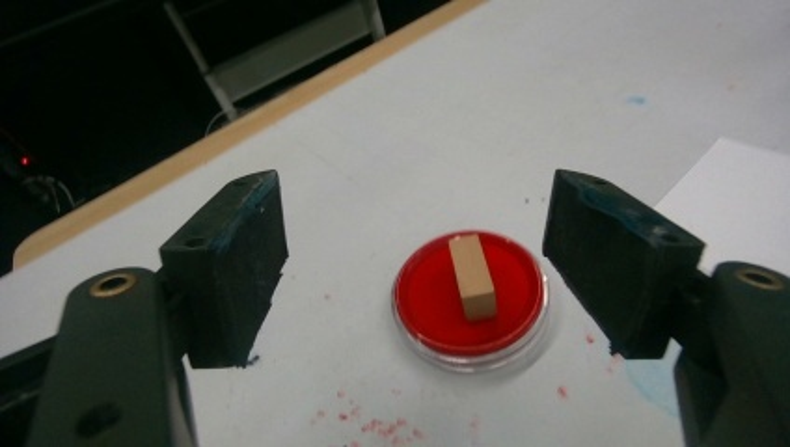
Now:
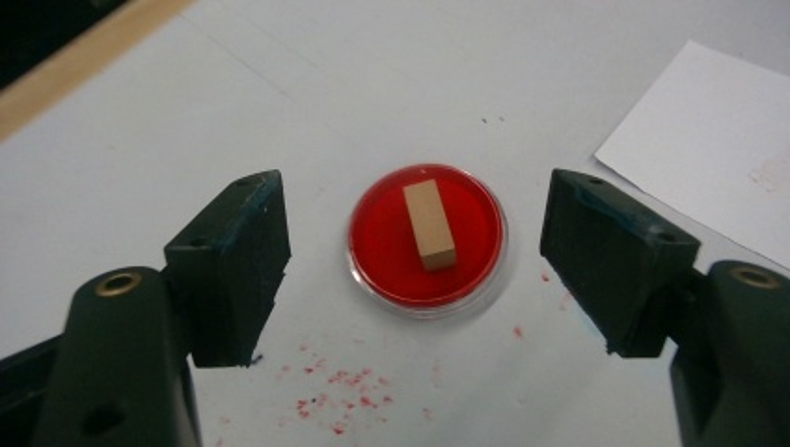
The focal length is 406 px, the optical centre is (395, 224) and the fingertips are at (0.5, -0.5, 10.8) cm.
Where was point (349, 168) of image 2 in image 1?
[400, 236]
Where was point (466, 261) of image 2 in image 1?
[507, 313]
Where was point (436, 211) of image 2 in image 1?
[478, 259]
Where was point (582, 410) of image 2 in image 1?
out of view
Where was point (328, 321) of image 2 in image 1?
[368, 370]
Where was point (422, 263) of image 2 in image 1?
[463, 311]
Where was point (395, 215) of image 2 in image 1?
[440, 271]
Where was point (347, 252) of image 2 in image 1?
[392, 306]
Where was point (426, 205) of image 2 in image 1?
[468, 253]
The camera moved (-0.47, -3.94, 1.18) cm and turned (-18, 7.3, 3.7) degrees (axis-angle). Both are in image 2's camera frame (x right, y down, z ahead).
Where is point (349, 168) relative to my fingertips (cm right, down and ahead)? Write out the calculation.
Match in image 1: (400, 236)
Lens distortion: small
Corrected for the turn = (400, 236) rotated by (18, -7.3, -3.7) degrees = (343, 106)
Parallax in y = 106 − 168 = -62 px
Pixels from centre = 106 − 224 = -118 px
Depth = (focal length × move down − pixels from centre × move ahead) / parallax = (406 × (-3.94) − (-118) × 1.18) / (-62) = (-1599.64 − (-139.24)) / (-62) = -1460.4 / (-62) = 23.6 cm
Right of the camera = (x − centre x) × depth / focal length = (349 − 395) × 23.6 / 406 = -2.7 cm
Down from the camera = (y − centre y) × depth / focal length = (168 − 224) × 23.6 / 406 = -3.3 cm
Offset = (right, down, depth) − fingertips = (-2.7, -3.3, 23.6) − (0.5, -0.5, 10.8) = (-3.2, -2.8, 12.8) cm
Between the fingers? no
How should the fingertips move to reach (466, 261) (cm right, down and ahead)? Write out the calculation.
Match in image 1: (507, 313)
Lens distortion: small
Corrected for the turn = (507, 313) rotated by (18, -7.3, -3.7) degrees = (452, 178)
Parallax in y = 178 − 261 = -83 px
Pixels from centre = 178 − 224 = -46 px
Depth = (focal length × move down − pixels from centre × move ahead) / parallax = (406 × (-3.94) − (-46) × 1.18) / (-83) = (-1599.64 − (-54.28)) / (-83) = -1545.36 / (-83) = 18.6 cm
Right of the camera = (x − centre x) × depth / focal length = (466 − 395) × 18.6 / 406 = 3.3 cm
Down from the camera = (y − centre y) × depth / focal length = (261 − 224) × 18.6 / 406 = 1.7 cm
Offset = (right, down, depth) − fingertips = (3.3, 1.7, 18.6) − (0.5, -0.5, 10.8) = (2.8, 2.2, 7.8) cm
Between the fingers? no
